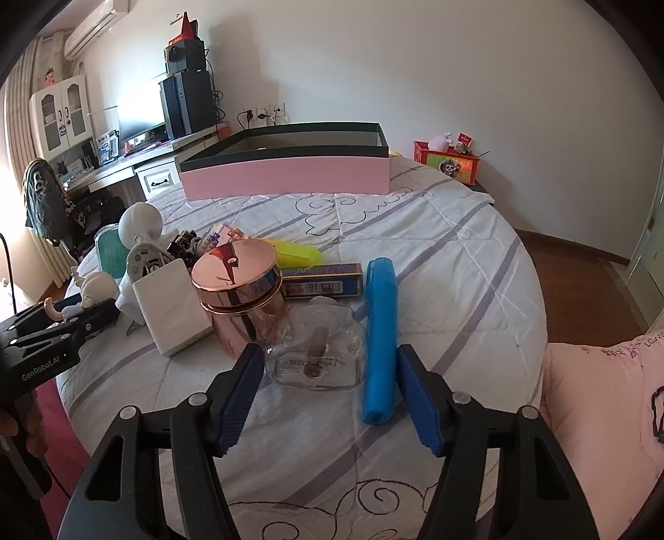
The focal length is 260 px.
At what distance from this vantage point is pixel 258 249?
0.413 ft

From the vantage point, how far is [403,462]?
8.9 cm

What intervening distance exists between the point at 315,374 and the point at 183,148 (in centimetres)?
129.7

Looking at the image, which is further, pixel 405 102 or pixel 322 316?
pixel 405 102

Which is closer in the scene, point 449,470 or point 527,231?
point 449,470

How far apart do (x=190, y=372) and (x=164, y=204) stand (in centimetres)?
31.4

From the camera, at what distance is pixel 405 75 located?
0.98 m

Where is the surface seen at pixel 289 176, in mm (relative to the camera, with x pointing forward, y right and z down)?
(289, -46, -131)

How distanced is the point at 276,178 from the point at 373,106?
1236mm

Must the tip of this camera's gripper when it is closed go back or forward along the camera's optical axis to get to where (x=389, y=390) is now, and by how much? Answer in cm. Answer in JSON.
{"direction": "back", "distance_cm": 3.2}

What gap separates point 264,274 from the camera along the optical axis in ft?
0.37

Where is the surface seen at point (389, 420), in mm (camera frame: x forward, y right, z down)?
(104, 29, 62)

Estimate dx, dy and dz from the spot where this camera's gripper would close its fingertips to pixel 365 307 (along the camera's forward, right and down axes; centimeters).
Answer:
(3.1, 2.3, -2.2)

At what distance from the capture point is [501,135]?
1069mm

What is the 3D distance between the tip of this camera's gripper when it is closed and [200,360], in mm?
77

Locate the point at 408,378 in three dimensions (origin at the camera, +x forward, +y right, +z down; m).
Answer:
(0.095, 0.032, 0.038)

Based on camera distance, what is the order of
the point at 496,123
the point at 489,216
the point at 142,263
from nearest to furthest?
the point at 142,263 < the point at 489,216 < the point at 496,123

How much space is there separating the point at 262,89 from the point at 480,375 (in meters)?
1.60

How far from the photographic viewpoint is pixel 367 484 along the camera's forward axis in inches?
3.30

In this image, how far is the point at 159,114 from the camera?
41.89 inches

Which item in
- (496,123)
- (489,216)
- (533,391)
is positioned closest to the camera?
(533,391)

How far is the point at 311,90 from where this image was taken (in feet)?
3.65

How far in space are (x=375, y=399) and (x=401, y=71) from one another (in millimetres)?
1519

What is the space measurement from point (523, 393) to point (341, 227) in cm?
20.0

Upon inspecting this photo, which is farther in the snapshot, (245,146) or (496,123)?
(496,123)

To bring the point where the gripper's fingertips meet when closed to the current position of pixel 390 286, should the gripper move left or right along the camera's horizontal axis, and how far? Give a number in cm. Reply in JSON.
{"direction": "right", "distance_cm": 3.5}

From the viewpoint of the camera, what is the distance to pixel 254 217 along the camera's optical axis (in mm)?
263
